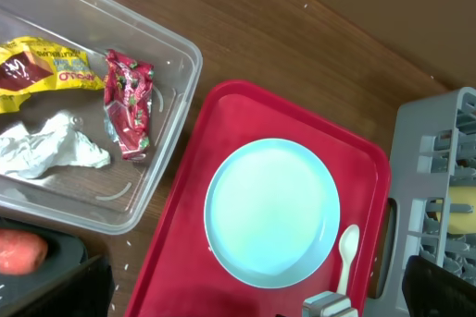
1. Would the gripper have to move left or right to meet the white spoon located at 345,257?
Right.
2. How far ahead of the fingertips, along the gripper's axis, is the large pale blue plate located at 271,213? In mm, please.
254 millimetres.
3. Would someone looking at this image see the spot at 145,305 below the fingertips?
Yes.
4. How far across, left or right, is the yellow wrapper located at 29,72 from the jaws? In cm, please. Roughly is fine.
21 centimetres to the left.
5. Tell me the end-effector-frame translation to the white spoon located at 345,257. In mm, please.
120 millimetres to the right, 228 millimetres down and 249 millimetres forward.
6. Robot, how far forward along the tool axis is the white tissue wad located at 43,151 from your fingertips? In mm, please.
200 millimetres.
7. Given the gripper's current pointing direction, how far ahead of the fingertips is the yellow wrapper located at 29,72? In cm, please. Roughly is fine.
21 centimetres.
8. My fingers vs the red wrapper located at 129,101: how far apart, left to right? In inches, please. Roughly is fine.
6 inches to the left.
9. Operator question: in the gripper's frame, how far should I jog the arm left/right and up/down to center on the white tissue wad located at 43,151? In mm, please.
215 millimetres to the left and 45 millimetres down.
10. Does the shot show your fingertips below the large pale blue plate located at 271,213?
Yes.
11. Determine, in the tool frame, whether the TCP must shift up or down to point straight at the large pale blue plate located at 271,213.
Down.
